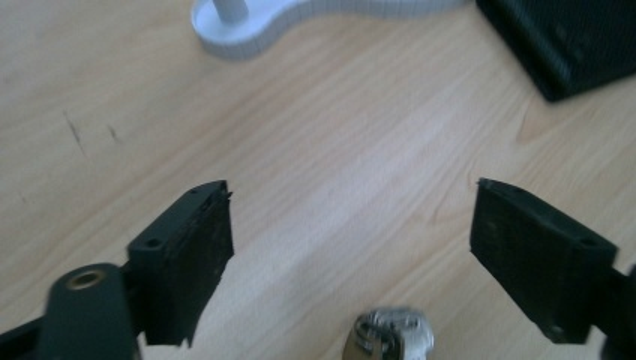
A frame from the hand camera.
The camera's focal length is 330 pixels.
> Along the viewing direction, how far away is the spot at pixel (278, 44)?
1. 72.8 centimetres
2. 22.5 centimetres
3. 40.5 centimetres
2.
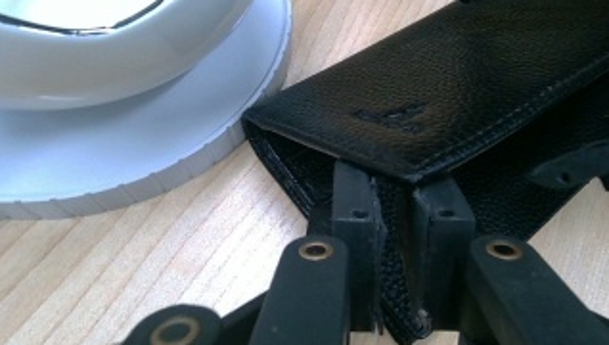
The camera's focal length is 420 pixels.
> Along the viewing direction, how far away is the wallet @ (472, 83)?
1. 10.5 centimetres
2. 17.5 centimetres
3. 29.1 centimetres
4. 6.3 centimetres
1.
